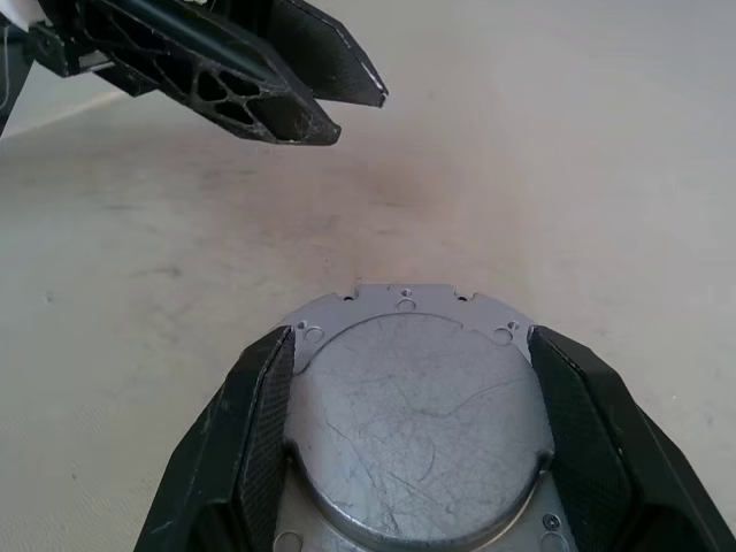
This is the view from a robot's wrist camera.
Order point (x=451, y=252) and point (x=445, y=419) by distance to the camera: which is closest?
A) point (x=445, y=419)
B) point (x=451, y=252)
A) point (x=445, y=419)
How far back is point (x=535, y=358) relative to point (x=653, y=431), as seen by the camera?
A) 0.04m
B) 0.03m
B) 0.03m
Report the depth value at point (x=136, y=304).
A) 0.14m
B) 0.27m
A) 0.14m
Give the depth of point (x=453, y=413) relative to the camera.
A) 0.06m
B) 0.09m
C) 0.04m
B) 0.09m
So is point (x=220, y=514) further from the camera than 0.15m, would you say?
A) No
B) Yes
A) No
